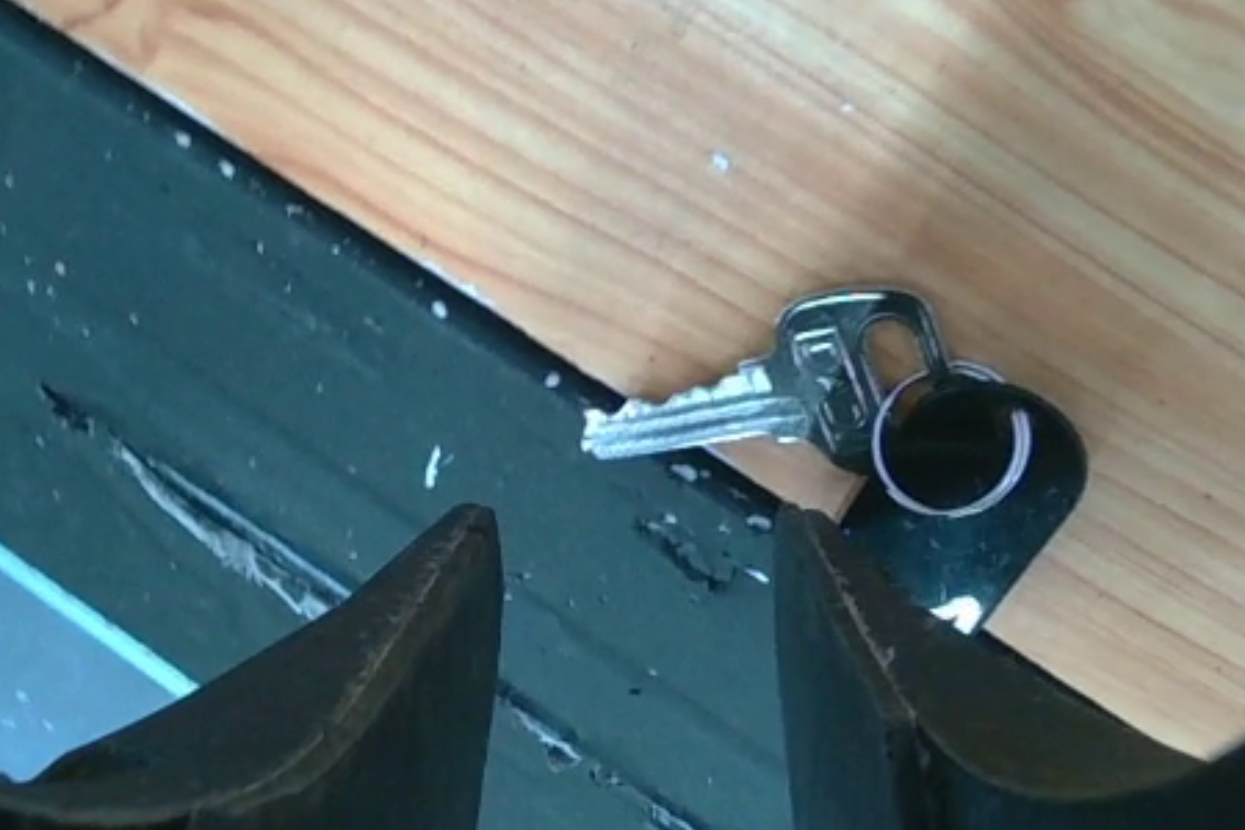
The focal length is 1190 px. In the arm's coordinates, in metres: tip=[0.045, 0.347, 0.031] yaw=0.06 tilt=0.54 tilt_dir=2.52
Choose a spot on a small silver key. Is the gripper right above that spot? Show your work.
Small silver key: at (800, 394)
Spot straight below the gripper: (648, 453)
Gap right in the image: about 0.021 m
Gap up in the image: about 0.015 m
Image right, in the arm's axes = (cos(yaw), sin(yaw)) = (cos(0.06), sin(0.06)) = (0.998, 0.060)
Image up, in the arm's axes = (-sin(yaw), cos(yaw)) = (-0.060, 0.998)
Move = gap right * image right + gap up * image up = 0.021 * (0.998, 0.060) + 0.015 * (-0.060, 0.998) = (0.020, 0.016) m
Goal = tip + move = (0.045, 0.347) + (0.020, 0.016) = (0.065, 0.363) m
Length of the move = sqrt(0.020^2 + 0.016^2) = 0.026 m
Lined up (within 0.02 m)? 0.026 >= 0.02, so no
